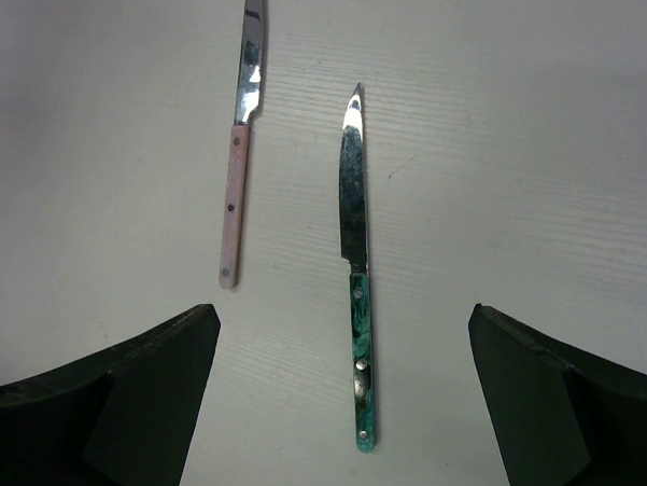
Query: If the teal-handled knife at (357, 310) is pushed straight away from the pink-handled knife at (238, 181), which way does the teal-handled knife at (357, 310) slide in the image, right or left?
Result: right
Query: When shrinking the frame from the right edge only, which survives the crop longest, the teal-handled knife at (357, 310) or the pink-handled knife at (238, 181)?
Result: the pink-handled knife
